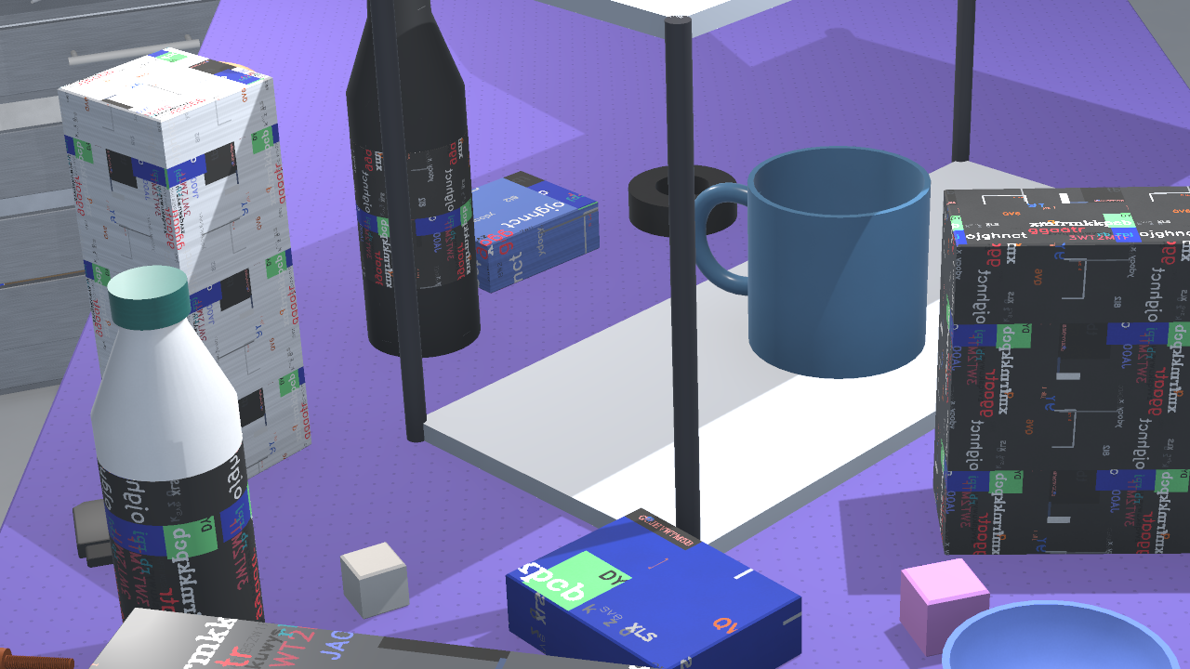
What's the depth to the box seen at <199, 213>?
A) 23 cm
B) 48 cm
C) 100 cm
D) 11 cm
C
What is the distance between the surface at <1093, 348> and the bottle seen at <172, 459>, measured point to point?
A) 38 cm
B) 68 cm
A
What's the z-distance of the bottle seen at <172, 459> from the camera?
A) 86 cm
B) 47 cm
A
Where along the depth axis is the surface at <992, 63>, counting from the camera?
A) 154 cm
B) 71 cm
A
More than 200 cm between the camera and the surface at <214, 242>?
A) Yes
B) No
B
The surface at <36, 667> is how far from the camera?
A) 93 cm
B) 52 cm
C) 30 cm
A
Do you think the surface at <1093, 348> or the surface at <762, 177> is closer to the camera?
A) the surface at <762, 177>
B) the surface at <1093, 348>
B
